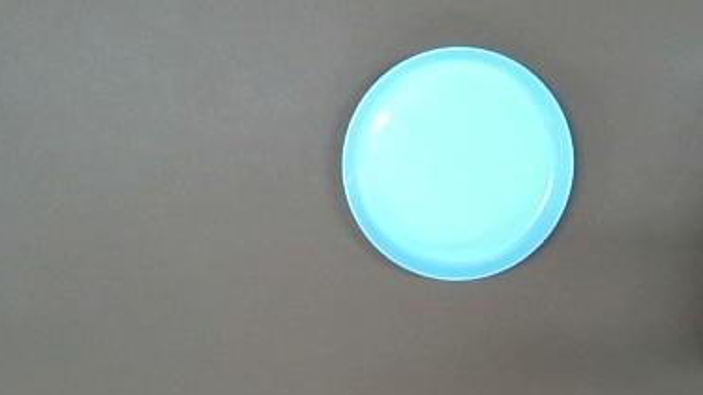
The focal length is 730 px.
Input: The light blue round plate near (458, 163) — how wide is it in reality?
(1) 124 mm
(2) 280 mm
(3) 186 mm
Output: (3) 186 mm
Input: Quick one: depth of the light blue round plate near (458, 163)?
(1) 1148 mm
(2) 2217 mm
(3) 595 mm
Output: (3) 595 mm
